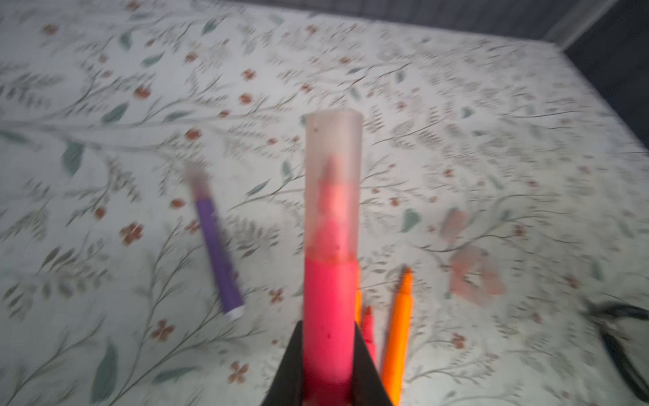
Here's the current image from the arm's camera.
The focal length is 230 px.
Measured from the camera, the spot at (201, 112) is 25 centimeters away.
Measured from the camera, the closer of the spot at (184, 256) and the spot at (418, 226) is the spot at (184, 256).
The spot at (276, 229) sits 21 centimeters from the camera.
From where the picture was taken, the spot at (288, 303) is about 19 centimeters away.
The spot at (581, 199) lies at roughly 33 centimeters from the camera.
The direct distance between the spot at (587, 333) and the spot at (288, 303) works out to 32 centimeters.
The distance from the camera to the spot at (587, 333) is 24 centimeters.
